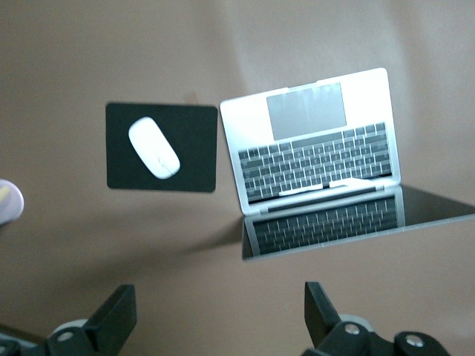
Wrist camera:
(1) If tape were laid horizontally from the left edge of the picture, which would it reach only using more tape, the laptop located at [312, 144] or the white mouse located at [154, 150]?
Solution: the laptop
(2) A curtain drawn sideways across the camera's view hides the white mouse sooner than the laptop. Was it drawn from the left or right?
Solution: left
